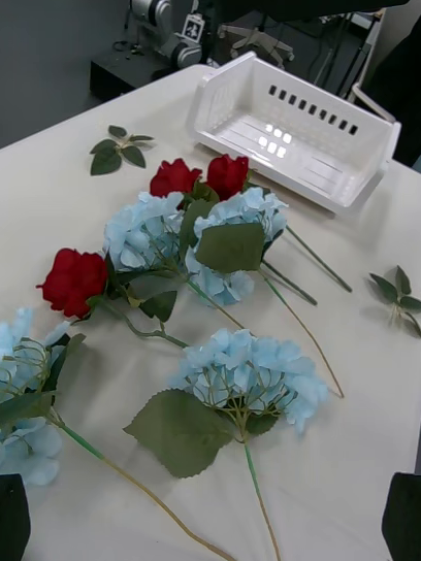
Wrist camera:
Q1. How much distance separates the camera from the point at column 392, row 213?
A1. 83 cm

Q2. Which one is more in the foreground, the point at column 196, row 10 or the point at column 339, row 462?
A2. the point at column 339, row 462

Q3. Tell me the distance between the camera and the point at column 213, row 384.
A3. 41 cm

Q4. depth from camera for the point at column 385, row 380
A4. 54 cm

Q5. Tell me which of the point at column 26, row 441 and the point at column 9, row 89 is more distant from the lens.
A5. the point at column 9, row 89

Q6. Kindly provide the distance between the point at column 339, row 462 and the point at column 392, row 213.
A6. 57 cm

